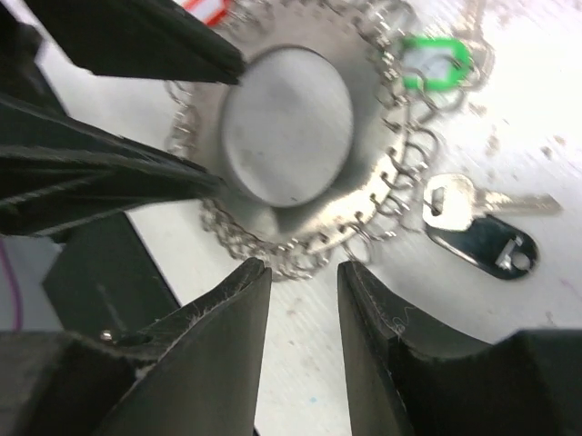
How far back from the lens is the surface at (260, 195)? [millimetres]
approximately 231 mm
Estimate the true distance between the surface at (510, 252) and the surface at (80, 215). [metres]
approximately 0.169 m
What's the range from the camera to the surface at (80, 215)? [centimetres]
approximately 14.6 cm
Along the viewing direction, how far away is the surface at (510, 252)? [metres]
approximately 0.160 m
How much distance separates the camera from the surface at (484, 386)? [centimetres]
approximately 3.5 cm
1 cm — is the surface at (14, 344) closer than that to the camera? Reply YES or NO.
NO
